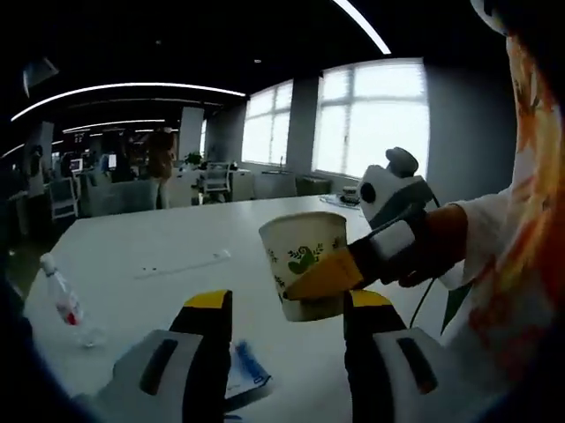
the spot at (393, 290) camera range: 41.5 cm.
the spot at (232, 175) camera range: 321.4 cm.
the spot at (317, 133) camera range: 275.2 cm.
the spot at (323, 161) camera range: 277.6 cm.
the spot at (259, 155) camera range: 386.4 cm.
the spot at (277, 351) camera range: 24.6 cm.
